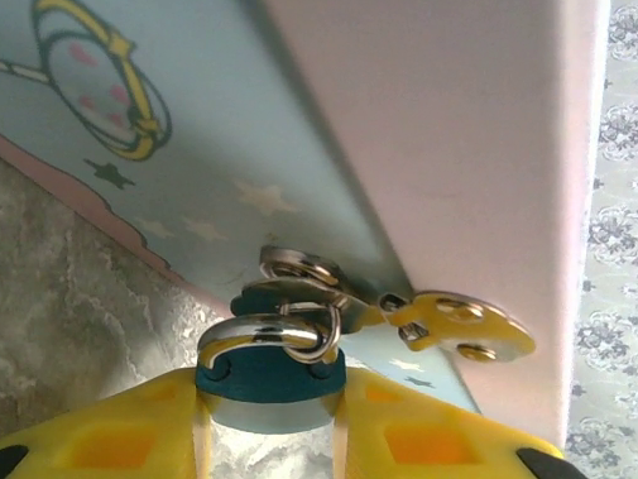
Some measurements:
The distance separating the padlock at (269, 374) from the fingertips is 1 cm.
